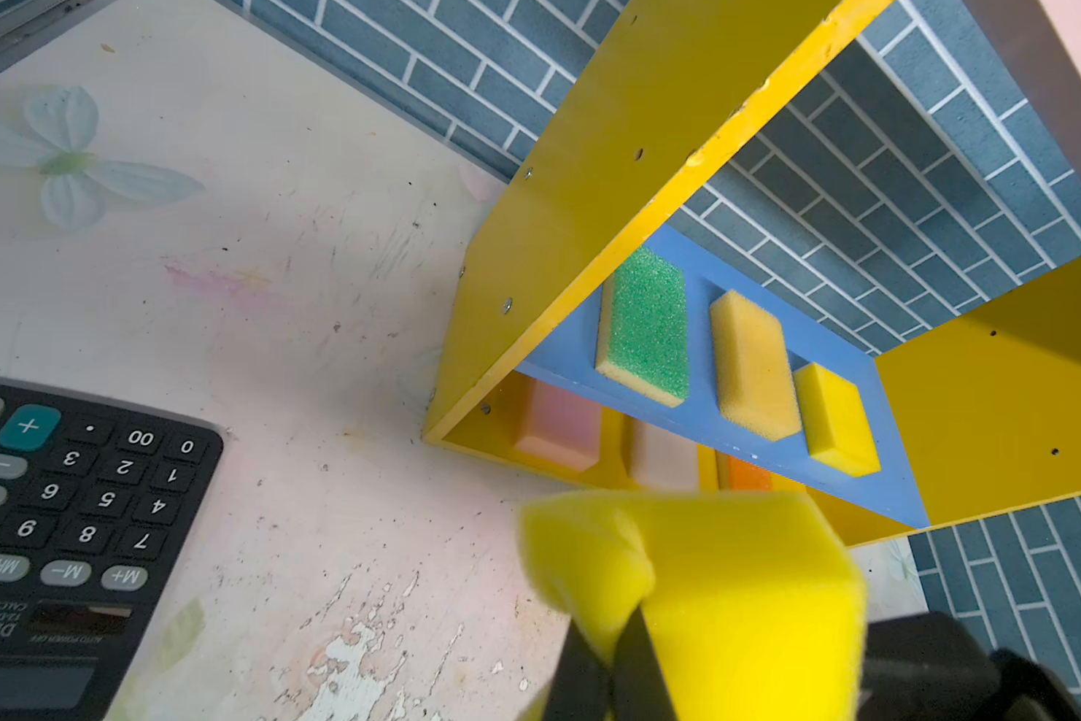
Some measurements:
1. The black calculator stays where it is. Does the dull yellow sponge @ (750,349) need to be moved left or right to reach it?
(A) left
(B) right
(A)
2. Consider the black calculator. Is the green sponge @ (643,346) to its right or its left in the image?
(A) right
(B) left
(A)
3. The dull yellow sponge @ (750,349) doesn't move. Which direction in the frame, up or down, does the black calculator have to travel to reach it?
(A) up
(B) down
(A)
4. Is the black calculator located up or down from the green sponge @ (643,346), as seen in the picture?
(A) up
(B) down
(B)
